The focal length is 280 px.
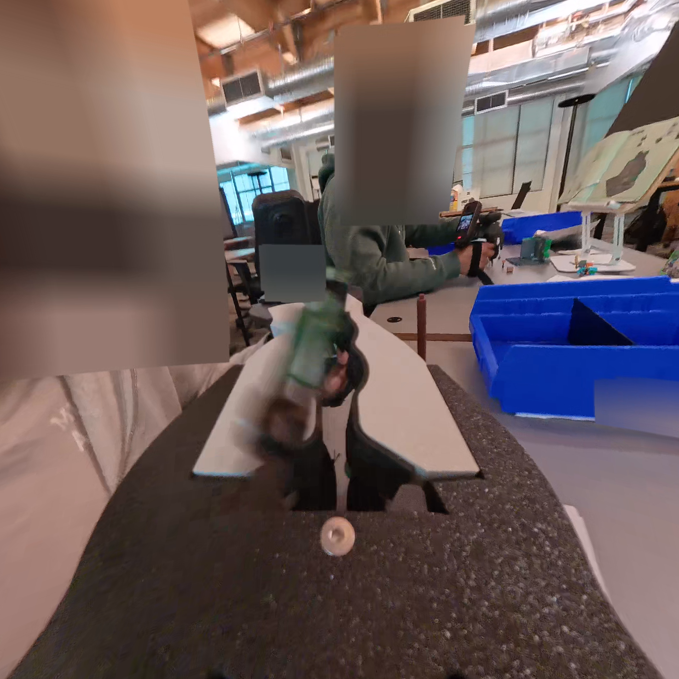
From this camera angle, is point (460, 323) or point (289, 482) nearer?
point (289, 482)

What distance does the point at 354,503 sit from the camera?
277 millimetres

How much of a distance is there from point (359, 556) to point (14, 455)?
245mm

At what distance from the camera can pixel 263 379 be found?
8.8 centimetres

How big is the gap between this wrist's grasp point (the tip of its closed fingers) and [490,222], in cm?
83.0

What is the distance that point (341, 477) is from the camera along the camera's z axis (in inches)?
12.06

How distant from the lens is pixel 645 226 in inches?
125.78

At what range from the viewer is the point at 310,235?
9.94 inches

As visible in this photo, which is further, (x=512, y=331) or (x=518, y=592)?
(x=512, y=331)

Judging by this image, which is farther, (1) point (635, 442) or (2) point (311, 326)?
(1) point (635, 442)

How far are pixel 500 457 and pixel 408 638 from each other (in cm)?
4.2

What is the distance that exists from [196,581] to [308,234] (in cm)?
24.5

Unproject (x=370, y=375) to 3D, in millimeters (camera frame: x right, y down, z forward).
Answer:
(10, 11, 90)

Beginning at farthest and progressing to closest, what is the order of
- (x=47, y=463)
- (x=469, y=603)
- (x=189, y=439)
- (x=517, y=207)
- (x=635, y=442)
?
(x=517, y=207) > (x=635, y=442) > (x=47, y=463) > (x=189, y=439) > (x=469, y=603)

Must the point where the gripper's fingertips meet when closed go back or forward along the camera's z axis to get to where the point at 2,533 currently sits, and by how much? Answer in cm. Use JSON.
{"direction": "forward", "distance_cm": 2.0}

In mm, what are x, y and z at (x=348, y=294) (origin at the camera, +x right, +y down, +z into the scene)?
(7, -34, 213)

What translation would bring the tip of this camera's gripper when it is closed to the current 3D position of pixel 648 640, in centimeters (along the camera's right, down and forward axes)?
(18.9, 19.3, 2.9)

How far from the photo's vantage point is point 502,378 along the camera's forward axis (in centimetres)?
32.8

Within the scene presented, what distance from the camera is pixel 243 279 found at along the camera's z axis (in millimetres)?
2566

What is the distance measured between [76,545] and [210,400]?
0.687 ft

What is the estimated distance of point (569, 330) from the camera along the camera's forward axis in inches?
18.27

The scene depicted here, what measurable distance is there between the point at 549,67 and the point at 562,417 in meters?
7.121

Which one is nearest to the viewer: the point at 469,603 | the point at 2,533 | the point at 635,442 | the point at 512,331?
the point at 469,603

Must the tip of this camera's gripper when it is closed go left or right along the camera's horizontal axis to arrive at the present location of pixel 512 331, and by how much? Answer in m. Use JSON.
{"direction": "right", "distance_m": 0.300}

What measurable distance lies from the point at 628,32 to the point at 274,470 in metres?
7.252

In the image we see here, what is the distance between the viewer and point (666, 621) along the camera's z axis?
0.179 m

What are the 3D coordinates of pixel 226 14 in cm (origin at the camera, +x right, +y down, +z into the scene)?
(-133.9, -386.2, 338.7)
